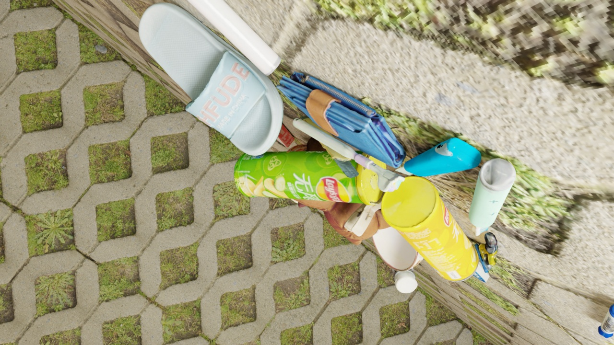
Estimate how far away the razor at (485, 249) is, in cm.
57.3
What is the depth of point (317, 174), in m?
0.573
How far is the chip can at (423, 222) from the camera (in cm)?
59.8
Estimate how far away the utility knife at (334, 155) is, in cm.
56.1
